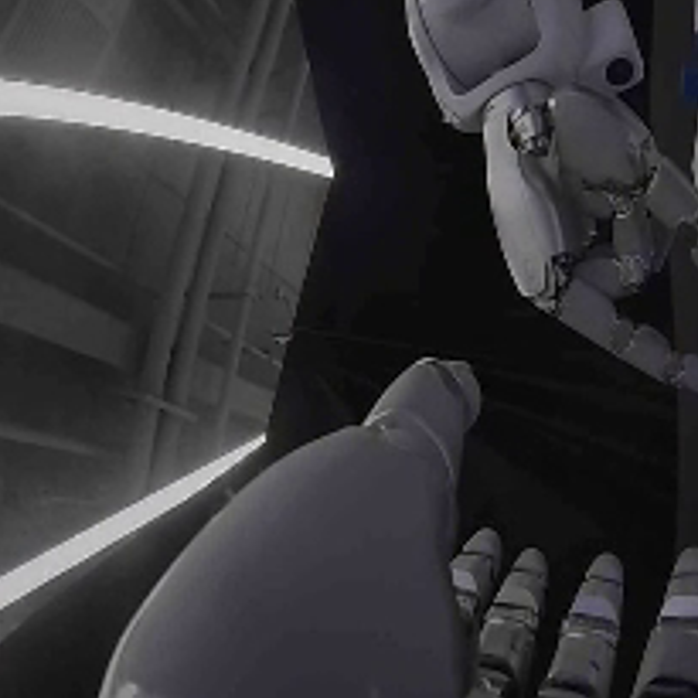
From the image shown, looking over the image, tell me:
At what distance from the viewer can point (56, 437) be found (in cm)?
201.8

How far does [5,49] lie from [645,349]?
2.716 m

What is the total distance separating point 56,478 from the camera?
211.5 centimetres

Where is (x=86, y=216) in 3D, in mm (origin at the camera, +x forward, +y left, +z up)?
(2123, 1311, 553)

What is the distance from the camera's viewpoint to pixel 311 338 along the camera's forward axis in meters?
1.406

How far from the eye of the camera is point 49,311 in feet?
6.011

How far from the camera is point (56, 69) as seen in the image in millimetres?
2026

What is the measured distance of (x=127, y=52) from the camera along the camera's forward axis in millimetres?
2327

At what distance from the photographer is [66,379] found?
206.7 centimetres

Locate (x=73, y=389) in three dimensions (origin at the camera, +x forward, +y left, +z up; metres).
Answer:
(2.096, 1.371, -0.139)

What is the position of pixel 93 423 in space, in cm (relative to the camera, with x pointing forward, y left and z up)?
(219.0, 131.3, -28.6)

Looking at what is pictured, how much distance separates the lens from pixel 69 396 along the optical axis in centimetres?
208.8

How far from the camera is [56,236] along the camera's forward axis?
2001 millimetres
